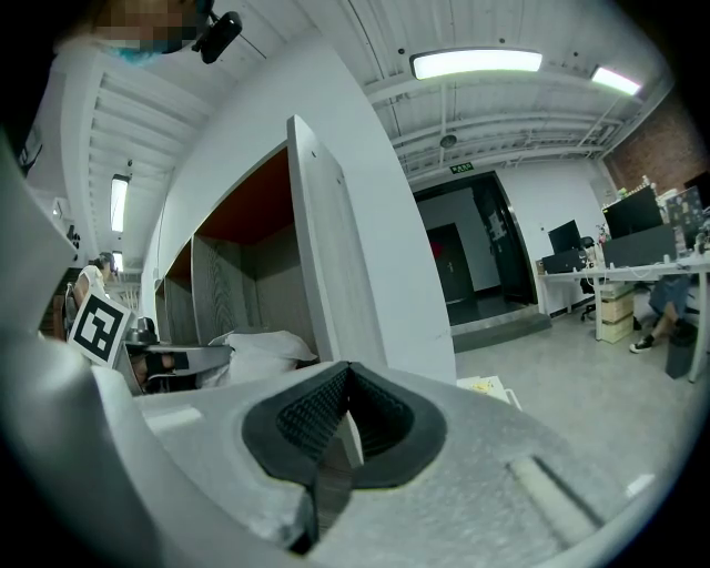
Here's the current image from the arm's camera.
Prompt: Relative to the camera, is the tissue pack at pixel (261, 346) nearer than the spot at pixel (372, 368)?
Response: no

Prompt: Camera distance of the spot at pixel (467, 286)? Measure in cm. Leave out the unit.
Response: 288.8

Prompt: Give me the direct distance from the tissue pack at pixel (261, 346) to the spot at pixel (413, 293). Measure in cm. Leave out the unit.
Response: 20.7

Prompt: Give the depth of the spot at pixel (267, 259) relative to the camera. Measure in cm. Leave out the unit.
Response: 31.7

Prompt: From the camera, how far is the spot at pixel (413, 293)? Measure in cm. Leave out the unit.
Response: 21.3

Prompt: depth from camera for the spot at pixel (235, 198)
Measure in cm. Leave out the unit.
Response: 18.2

